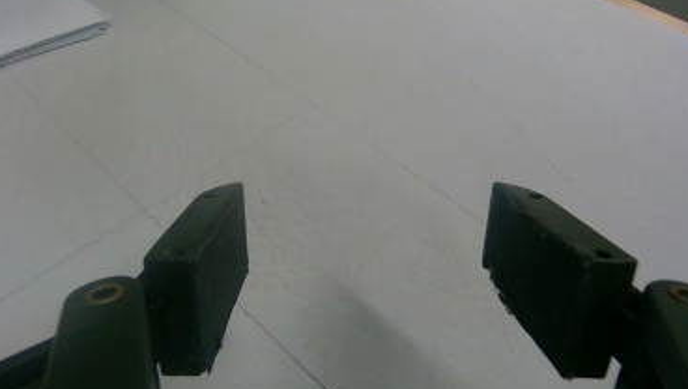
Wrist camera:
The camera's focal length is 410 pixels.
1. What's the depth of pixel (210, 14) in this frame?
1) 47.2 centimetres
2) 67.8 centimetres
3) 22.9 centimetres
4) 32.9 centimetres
3
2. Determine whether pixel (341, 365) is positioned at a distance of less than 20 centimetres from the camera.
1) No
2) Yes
2
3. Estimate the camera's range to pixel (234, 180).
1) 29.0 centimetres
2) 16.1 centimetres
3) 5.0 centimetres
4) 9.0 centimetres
2
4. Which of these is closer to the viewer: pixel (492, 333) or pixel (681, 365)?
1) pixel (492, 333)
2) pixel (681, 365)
2
